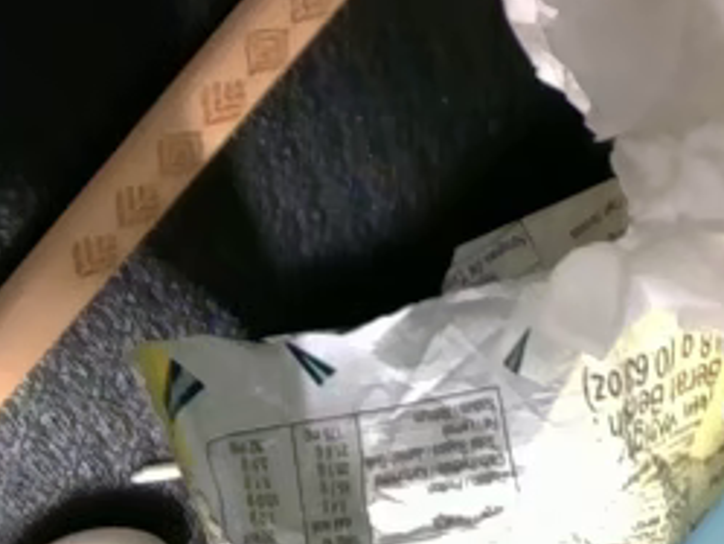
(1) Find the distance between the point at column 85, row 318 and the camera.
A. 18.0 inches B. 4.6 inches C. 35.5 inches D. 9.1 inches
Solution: B.
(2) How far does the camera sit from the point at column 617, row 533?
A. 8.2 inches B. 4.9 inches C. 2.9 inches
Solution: B.
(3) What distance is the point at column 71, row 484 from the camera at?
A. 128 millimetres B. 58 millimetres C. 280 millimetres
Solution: A.
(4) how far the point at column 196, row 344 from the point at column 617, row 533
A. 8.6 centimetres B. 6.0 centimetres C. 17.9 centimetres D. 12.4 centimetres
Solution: B.
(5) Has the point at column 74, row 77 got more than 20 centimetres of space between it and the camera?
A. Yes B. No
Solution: B.
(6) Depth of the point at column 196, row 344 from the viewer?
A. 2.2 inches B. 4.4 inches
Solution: B.
